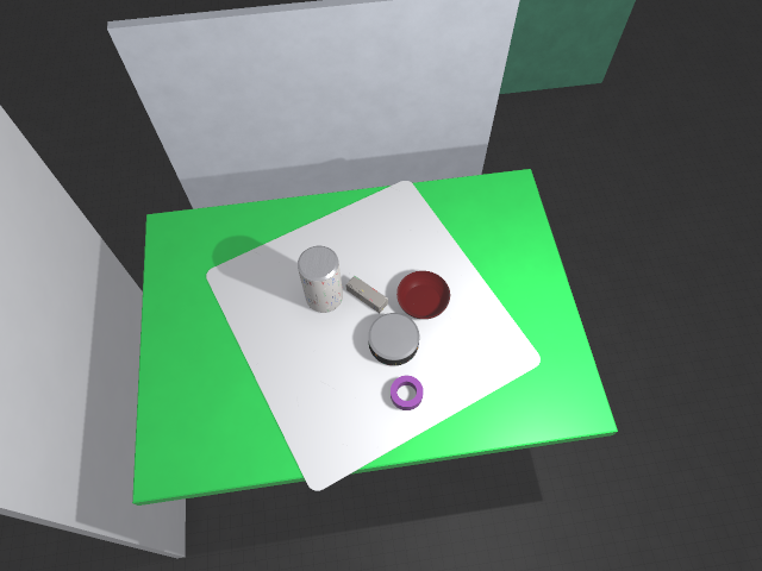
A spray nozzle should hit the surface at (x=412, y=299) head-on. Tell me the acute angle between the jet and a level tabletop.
89 degrees
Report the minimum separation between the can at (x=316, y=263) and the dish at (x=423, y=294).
3.7 inches
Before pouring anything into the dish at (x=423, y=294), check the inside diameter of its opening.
3.6 inches
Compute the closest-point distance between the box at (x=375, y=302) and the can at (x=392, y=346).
0.7 inches
